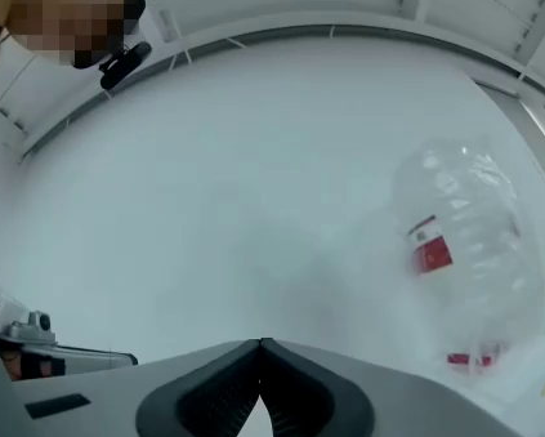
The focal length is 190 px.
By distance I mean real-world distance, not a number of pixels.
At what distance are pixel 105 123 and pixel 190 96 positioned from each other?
2.293 feet

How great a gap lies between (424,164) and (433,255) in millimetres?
200

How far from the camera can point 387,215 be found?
21.43 inches

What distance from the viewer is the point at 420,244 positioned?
1.208 feet

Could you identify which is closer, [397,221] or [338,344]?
[338,344]

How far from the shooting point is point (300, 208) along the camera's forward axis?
0.585m

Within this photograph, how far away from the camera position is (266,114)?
0.805 metres

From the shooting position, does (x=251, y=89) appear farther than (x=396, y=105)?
Yes

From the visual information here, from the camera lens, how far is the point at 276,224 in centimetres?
56.9

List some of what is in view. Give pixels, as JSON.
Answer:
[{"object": "clear water jug", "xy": [459, 231]}]

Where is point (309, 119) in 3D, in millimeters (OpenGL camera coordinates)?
(153, 405, -762)

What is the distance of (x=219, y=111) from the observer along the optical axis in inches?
33.72

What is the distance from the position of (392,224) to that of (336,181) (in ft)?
0.708

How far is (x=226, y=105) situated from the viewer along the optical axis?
0.874 m

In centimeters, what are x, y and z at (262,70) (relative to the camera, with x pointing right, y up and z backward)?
(-4.9, 85.7, -100.5)

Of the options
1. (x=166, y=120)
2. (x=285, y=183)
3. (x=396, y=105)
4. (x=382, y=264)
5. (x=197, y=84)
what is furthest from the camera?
(x=197, y=84)

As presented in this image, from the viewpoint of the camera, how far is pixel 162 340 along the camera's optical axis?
445 millimetres

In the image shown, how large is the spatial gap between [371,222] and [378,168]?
212mm
